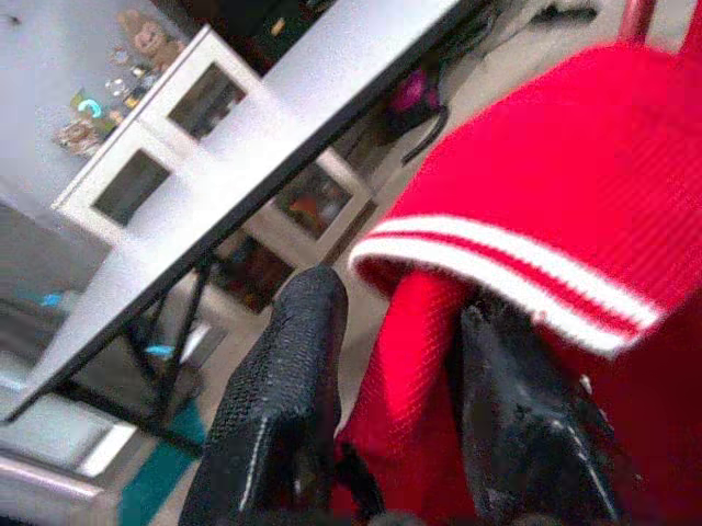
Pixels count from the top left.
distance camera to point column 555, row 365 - 0.064 metres.
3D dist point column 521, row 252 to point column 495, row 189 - 0.013 metres.
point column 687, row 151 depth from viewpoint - 0.073 metres.
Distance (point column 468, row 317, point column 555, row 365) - 0.015 metres.
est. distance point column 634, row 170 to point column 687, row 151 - 0.010 metres.
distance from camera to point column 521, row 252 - 0.068 metres.
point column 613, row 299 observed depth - 0.064 metres.
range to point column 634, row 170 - 0.072 metres.
